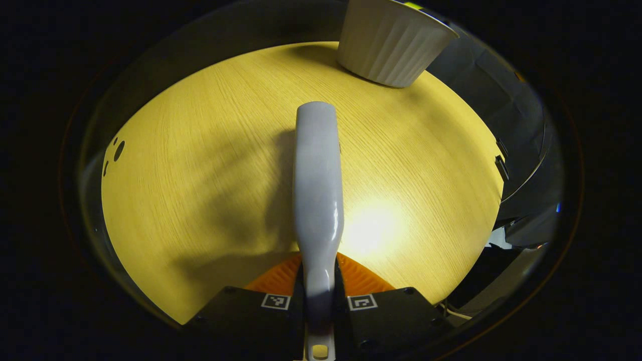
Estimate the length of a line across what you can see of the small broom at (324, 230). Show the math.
Actual size: about 3.2 cm
Endpoints: (296, 232), (342, 230)
Size in the image = sqrt((342 - 296)^2 + (232 - 230)^2) = 46 px
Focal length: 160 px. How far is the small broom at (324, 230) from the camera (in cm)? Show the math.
Distance = focal length * actual size / size in the image = 160 * 3.2 / 46 = 11.1 cm
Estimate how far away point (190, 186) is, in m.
0.151
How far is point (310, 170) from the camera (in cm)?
11.3
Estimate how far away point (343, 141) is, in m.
0.207
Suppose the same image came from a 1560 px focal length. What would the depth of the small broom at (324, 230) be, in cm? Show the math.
Distance = focal length * actual size / size in the image = 1560 * 3.2 / 46 = 108.5 cm
